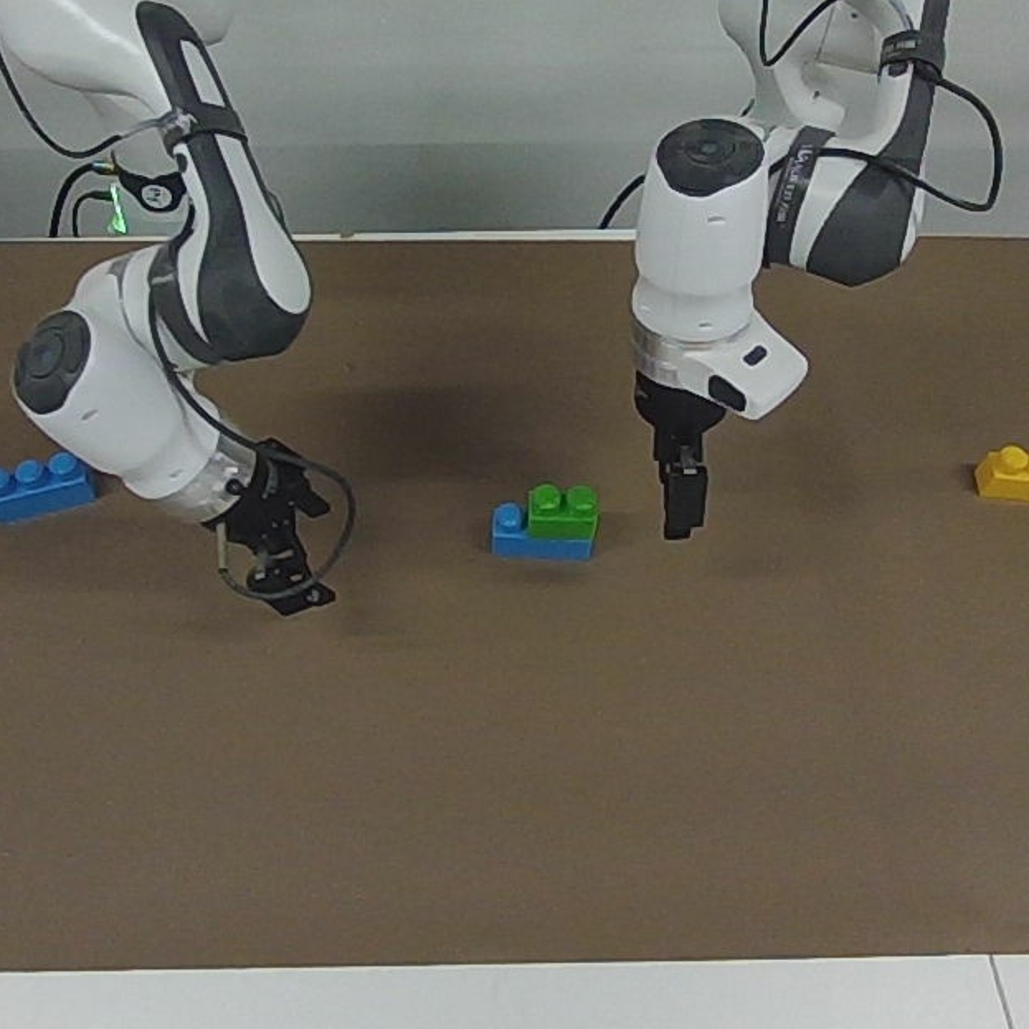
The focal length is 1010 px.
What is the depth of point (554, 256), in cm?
122.9
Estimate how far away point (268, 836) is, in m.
0.84
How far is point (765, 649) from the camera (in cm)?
94.0
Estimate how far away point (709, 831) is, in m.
0.84
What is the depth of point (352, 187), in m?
1.98
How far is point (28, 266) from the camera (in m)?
1.21
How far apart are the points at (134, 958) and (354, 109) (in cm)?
144.6
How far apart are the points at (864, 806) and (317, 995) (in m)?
0.47
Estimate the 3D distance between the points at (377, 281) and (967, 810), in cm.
80.9
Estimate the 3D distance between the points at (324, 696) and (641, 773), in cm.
28.6
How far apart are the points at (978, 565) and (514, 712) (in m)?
0.48
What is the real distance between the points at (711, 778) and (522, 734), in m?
0.17
